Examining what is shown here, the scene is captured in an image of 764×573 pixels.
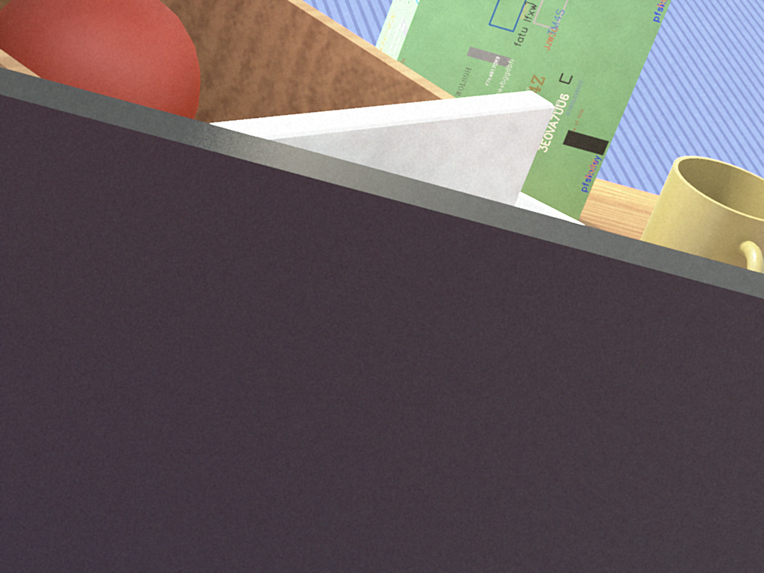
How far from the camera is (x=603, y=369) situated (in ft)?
2.577

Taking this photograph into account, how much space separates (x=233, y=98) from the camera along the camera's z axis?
100.1cm

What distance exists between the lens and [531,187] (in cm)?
174.6

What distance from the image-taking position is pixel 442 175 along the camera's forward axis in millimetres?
889

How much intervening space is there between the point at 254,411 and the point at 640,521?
0.427ft

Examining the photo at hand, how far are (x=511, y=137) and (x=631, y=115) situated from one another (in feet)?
13.779

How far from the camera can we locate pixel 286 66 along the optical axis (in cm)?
98.3

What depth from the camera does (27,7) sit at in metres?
0.915

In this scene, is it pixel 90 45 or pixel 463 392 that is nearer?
pixel 463 392

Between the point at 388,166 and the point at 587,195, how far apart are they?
2.973 ft

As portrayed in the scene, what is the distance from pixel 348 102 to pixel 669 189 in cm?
70.0

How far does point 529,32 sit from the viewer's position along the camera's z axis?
66.68 inches

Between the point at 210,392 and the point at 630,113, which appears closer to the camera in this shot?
the point at 210,392

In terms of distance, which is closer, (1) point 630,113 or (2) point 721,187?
(2) point 721,187

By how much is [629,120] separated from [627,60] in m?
3.351

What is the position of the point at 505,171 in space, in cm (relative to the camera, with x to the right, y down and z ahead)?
(4.4, -4.1, 92.1)

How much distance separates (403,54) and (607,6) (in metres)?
0.137

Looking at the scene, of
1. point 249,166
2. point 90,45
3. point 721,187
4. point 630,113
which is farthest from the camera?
point 630,113

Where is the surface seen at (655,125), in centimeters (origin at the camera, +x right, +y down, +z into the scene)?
(53.4, -31.4, 507.3)

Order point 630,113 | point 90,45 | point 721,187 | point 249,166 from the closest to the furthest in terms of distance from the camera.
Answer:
point 249,166 < point 90,45 < point 721,187 < point 630,113

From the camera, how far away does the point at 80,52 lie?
90.2 cm

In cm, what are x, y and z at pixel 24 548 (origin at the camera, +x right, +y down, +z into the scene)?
(-10.8, 7.9, 78.4)

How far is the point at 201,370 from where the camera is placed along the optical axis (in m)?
0.765
